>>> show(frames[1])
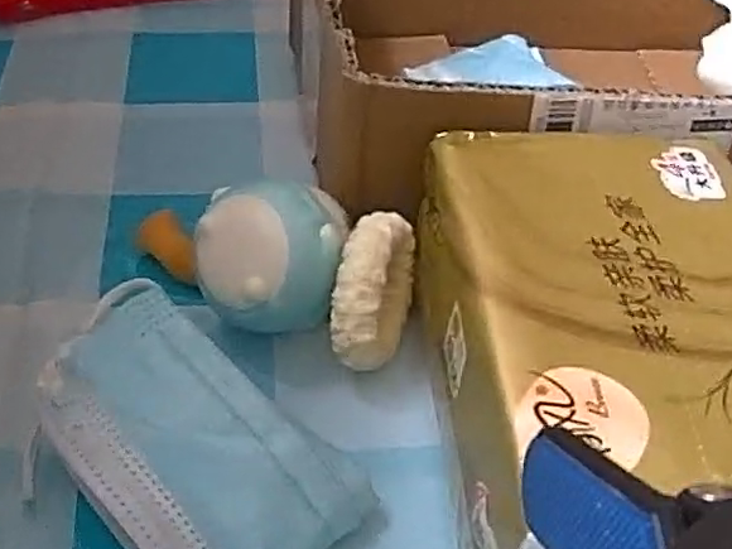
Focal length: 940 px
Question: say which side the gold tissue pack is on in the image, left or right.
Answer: Right.

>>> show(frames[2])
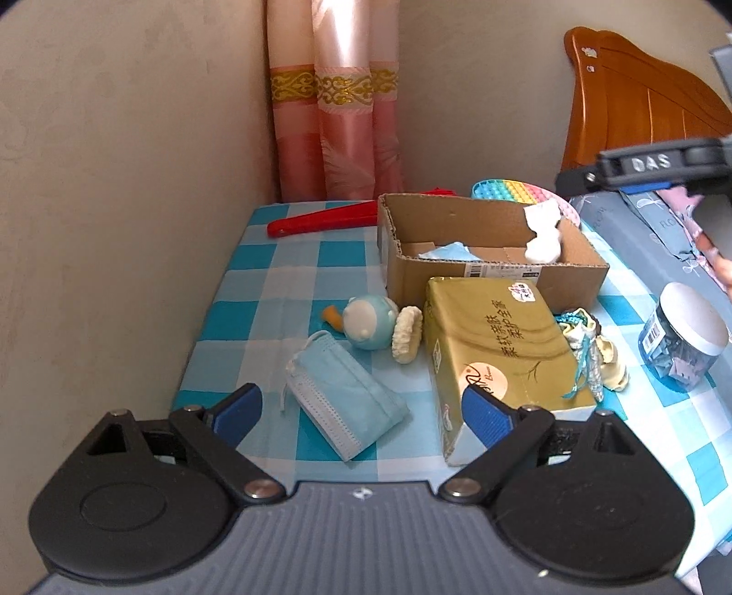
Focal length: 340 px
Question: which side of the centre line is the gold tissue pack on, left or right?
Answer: Right.

